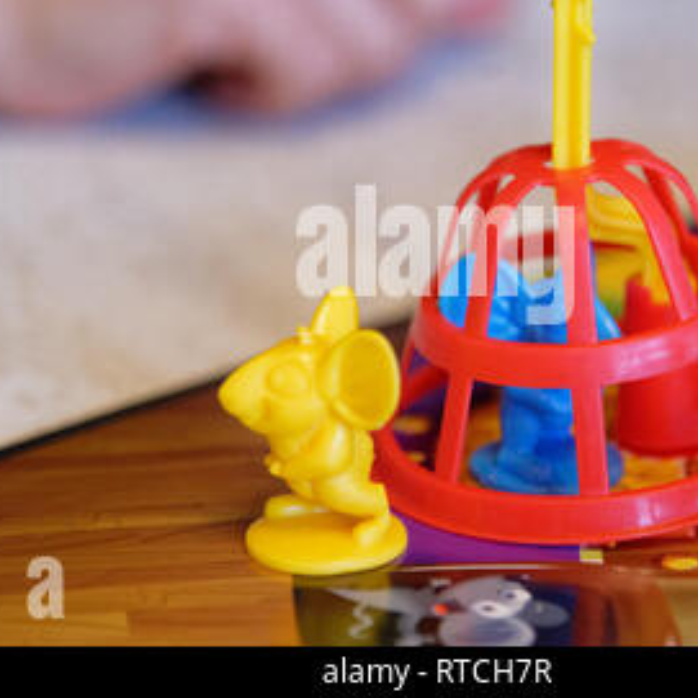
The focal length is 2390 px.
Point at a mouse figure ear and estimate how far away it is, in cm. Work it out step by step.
Position in the image: (361, 379)
Edge pixels: (356, 333), (367, 428)
Size in pixels = √((367 − 356)² + (428 − 333)²) = 96 px
True size ≈ 1.4 cm
Distance from the camera = focal length × true size / size in pixels = 2390 × 1.4 / 96 = 34.9 cm
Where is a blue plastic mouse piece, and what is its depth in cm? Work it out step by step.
Position in the image: (526, 408)
Edge pixels: (503, 261), (547, 493)
Size in pixels = √((547 − 503)² + (493 − 261)²) = 236 px
True size ≈ 3.8 cm
Distance from the camera = focal length × true size / size in pixels = 2390 × 3.8 / 236 = 38.5 cm
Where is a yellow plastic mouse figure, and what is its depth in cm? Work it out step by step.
Position in the image: (323, 444)
Edge pixels: (325, 297), (325, 573)
Size in pixels = 573 − 297 = 276 px
True size ≈ 4.2 cm
Distance from the camera = focal length × true size / size in pixels = 2390 × 4.2 / 276 = 36.4 cm
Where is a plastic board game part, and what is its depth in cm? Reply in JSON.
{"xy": [603, 367], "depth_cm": 36.6}
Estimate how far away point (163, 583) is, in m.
0.372
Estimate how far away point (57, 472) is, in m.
0.411
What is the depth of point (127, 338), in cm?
47.1
